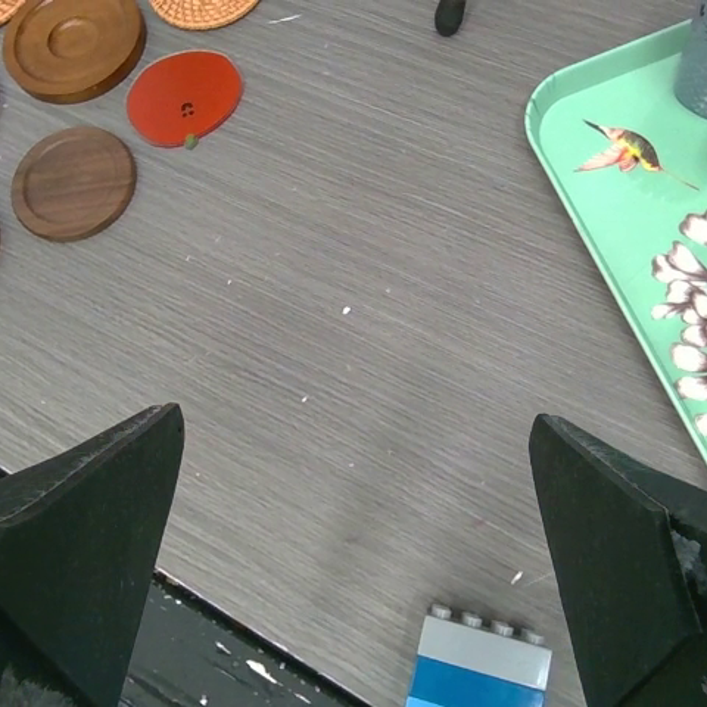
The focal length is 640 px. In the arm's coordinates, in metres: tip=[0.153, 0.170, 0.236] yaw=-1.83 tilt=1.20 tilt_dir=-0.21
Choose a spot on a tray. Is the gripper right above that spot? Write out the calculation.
Tray: at (678, 252)
Going straight down, the gripper lands at: (401, 507)
Error right in the picture ≈ 0.172 m
Error up in the picture ≈ 0.151 m
Picture right, in the arm's axes = (cos(yaw), sin(yaw)) = (cos(-1.83), sin(-1.83)) = (-0.256, -0.967)
Picture up, in the arm's axes = (-sin(yaw), cos(yaw)) = (0.967, -0.256)
Move = error right * picture right + error up * picture up = 0.172 * (-0.256, -0.967) + 0.151 * (0.967, -0.256) = (0.102, -0.205) m
New position = tip + move = (0.153, 0.170) + (0.102, -0.205) = (0.255, -0.035) m
Length of the move = sqrt(0.102^2 + (-0.205)^2) = 0.229 m
Lined up (within 0.02 m)? 0.229 >= 0.02, so no
